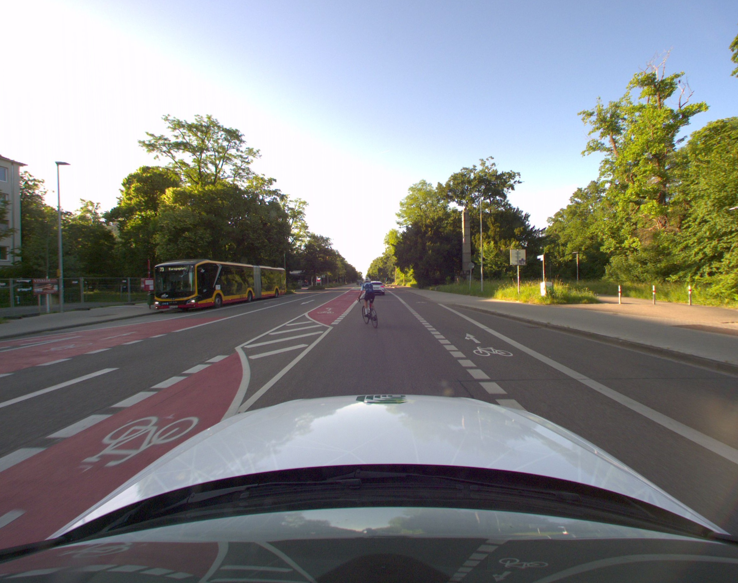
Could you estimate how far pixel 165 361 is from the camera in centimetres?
609

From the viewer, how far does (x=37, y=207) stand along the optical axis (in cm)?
4699

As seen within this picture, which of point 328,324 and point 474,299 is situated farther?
point 474,299

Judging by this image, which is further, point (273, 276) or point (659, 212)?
point (273, 276)

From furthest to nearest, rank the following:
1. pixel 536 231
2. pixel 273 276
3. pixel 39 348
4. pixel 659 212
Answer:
pixel 536 231, pixel 273 276, pixel 659 212, pixel 39 348

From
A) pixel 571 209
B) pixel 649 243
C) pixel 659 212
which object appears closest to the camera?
pixel 659 212

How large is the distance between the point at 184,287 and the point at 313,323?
548 inches

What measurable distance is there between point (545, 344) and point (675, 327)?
453 centimetres

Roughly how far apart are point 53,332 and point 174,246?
22964mm

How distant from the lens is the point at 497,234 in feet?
136

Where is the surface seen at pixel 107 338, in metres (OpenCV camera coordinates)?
(-8.03, 1.41, 9.61)

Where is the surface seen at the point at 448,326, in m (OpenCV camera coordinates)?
(2.73, 1.18, 10.37)

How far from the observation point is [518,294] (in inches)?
770

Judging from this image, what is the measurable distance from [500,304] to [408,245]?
30.7m

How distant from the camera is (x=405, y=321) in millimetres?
11760

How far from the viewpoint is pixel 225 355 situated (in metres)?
6.40

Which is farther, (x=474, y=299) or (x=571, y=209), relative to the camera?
(x=571, y=209)

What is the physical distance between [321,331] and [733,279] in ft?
72.3

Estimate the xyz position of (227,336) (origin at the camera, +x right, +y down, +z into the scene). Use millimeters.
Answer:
(-4031, 1245, 8794)

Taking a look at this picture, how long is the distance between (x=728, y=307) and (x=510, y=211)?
33712mm

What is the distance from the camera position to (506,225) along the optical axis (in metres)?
42.9

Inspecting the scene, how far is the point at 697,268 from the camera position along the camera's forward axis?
18.0 meters

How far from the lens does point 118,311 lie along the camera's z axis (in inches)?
722
